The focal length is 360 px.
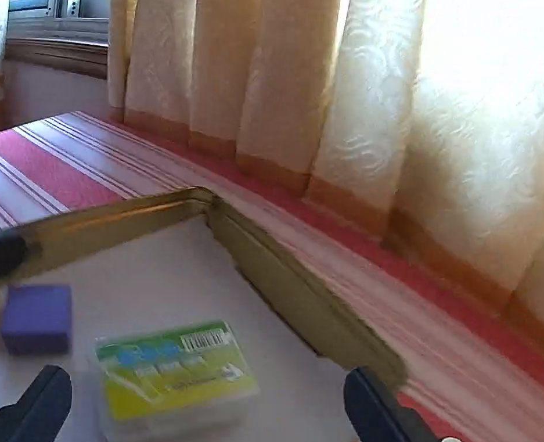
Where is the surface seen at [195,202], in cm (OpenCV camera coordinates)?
(-5.6, -1.4, 26.2)

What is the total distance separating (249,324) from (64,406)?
0.477ft

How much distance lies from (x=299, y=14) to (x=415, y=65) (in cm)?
11.5

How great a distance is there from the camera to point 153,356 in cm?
15.2

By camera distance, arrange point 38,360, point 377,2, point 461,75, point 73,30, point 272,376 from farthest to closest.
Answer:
point 73,30
point 461,75
point 377,2
point 272,376
point 38,360

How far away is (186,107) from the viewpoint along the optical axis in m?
0.414

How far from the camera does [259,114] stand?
372 millimetres

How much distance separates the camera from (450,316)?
30.8 cm

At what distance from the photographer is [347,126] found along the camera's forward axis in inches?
12.99

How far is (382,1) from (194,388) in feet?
1.034

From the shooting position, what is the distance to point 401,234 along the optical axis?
37.3cm

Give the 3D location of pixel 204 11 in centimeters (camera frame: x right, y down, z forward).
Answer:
(-6.2, -23.1, 33.7)

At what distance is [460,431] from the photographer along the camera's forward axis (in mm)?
198

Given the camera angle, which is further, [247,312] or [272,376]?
[247,312]

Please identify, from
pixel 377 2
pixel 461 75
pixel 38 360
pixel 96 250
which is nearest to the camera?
pixel 38 360

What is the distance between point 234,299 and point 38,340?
12.7 cm

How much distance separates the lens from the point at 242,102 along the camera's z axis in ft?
1.248

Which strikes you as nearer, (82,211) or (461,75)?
(82,211)

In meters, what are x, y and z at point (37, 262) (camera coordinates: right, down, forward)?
(-0.148, 0.023, 0.191)

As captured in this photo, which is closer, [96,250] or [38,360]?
[38,360]

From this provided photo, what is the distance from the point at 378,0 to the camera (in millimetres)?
255

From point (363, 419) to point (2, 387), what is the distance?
6.73 inches

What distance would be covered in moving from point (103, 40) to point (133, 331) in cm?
57.0
